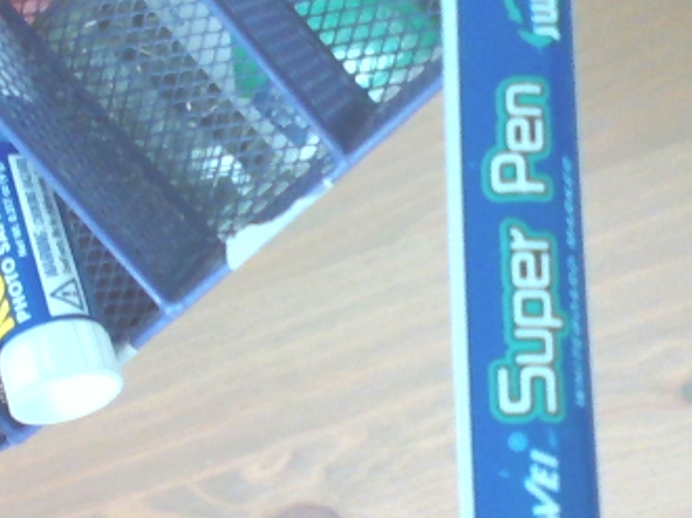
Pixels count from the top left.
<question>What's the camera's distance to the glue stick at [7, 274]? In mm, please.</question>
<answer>222 mm</answer>
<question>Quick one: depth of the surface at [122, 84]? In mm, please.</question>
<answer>259 mm</answer>
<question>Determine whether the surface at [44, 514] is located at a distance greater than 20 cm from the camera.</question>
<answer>Yep</answer>
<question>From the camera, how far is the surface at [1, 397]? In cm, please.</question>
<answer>24.4 cm</answer>
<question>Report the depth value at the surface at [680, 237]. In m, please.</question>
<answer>0.314 m</answer>
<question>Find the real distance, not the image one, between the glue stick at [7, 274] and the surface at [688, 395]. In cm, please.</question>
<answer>18.2 cm</answer>
